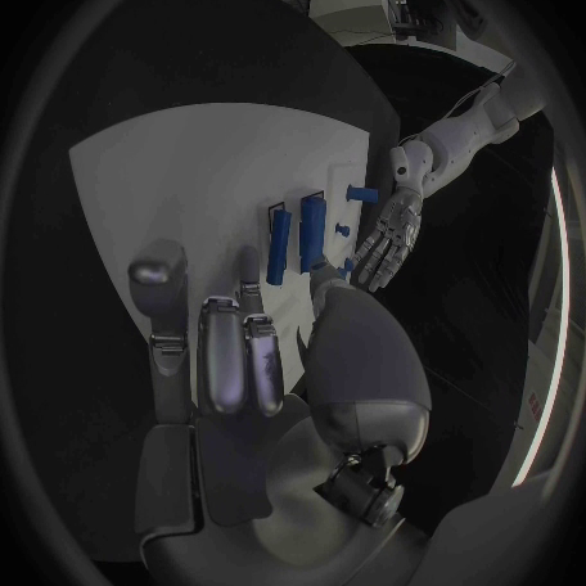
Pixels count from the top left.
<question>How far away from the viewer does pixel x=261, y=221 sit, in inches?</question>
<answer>~6 inches.</answer>
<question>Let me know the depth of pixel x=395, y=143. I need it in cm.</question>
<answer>~46 centimeters.</answer>
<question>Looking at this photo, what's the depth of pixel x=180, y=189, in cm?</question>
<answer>~10 centimeters.</answer>
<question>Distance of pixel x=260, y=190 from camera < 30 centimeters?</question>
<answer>Yes.</answer>
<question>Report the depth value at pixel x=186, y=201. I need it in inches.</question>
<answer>~4 inches.</answer>
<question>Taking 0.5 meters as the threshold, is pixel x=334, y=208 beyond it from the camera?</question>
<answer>No.</answer>
